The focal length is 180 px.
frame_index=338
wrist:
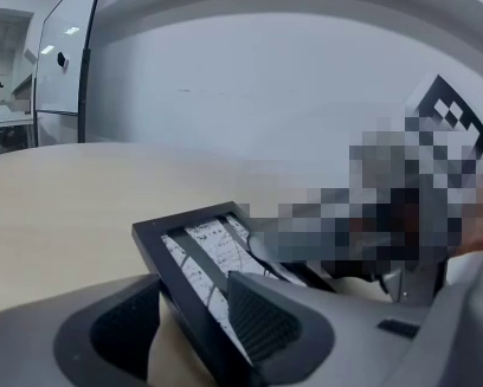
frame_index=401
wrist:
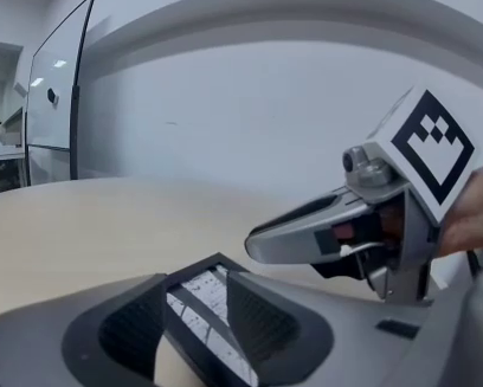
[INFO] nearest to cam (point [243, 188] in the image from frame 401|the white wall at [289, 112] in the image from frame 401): white wall at [289, 112] in the image from frame 401
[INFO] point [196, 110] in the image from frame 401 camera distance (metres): 0.726
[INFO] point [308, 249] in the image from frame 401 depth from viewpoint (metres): 0.127
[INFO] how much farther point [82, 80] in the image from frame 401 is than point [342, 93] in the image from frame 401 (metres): 0.372
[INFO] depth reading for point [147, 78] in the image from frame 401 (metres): 0.762
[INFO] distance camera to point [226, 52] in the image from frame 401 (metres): 0.635
